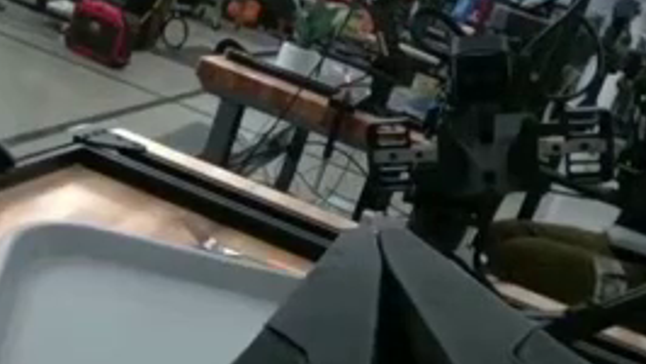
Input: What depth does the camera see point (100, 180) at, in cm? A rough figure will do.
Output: Somewhere near 80 centimeters.
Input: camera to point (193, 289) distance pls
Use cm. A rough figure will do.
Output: It's roughly 63 centimeters from the lens.
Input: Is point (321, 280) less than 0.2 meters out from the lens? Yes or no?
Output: yes
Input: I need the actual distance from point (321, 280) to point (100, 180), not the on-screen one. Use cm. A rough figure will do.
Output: It's about 74 centimeters.
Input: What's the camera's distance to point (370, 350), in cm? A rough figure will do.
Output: The depth is 7 centimeters.
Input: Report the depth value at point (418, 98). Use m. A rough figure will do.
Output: Roughly 2.29 meters.
